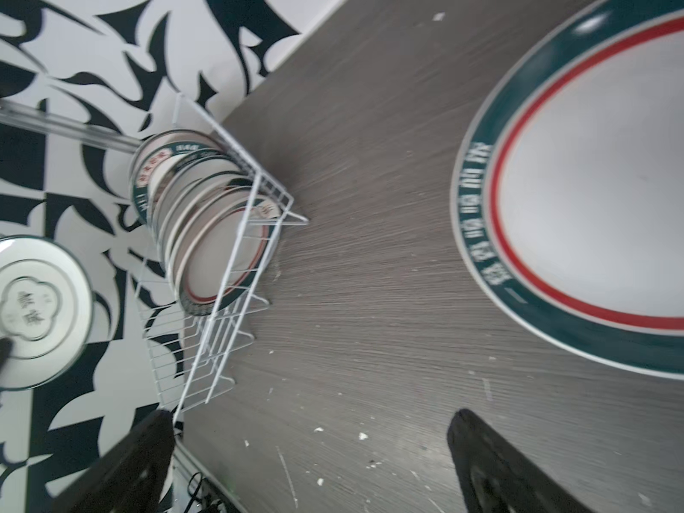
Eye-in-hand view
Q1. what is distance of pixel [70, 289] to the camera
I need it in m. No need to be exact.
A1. Depth: 0.38 m.

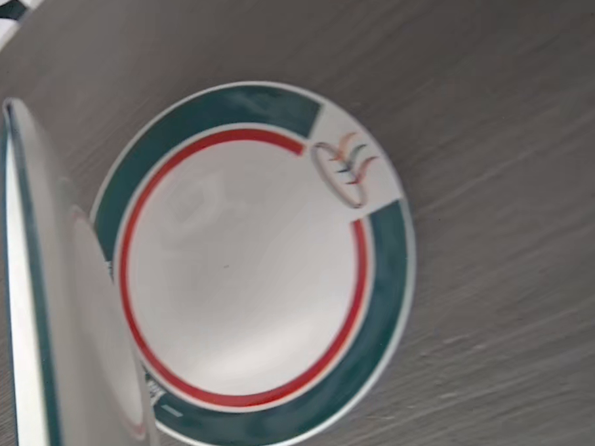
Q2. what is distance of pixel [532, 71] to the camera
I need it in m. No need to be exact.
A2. Depth: 0.28 m.

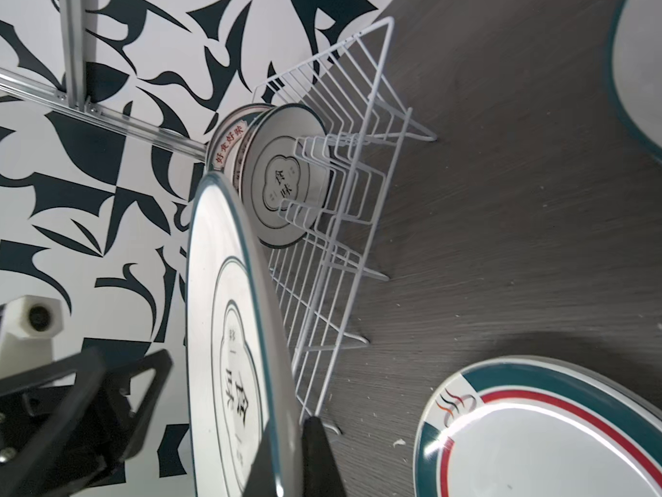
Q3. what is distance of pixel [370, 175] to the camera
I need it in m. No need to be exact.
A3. Depth: 0.44 m.

